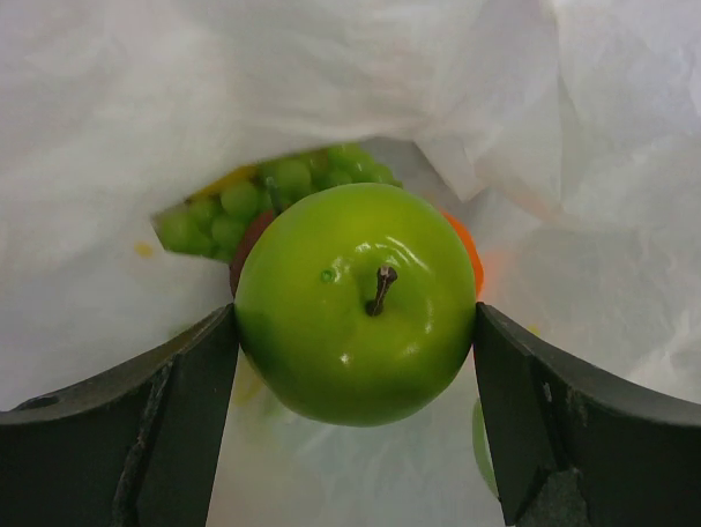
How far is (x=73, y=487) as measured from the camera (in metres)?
0.063

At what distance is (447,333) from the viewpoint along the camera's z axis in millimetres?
125

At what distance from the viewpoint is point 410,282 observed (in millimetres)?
121

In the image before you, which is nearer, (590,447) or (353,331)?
(590,447)

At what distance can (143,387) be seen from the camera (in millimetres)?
84

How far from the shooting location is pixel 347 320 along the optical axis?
12.0cm

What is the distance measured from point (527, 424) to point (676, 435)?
4.9 centimetres

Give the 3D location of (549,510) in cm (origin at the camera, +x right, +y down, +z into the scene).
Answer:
(3.9, 4.8, 8.7)

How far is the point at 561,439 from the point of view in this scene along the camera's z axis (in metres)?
0.082

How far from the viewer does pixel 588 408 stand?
2.85 inches

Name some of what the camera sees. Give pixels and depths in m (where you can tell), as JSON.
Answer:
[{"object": "orange", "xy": [477, 264]}, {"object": "green apple", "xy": [356, 317], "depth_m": 0.121}, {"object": "grapes", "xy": [263, 201]}]

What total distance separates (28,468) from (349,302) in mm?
77

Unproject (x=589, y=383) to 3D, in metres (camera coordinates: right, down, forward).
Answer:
(0.045, 0.023, 0.084)

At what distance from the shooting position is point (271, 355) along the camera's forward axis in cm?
12.4

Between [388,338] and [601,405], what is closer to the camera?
[601,405]

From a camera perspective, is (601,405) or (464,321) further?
(464,321)

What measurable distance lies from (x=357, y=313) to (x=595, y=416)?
6.4 centimetres

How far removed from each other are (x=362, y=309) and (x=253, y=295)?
0.101 ft
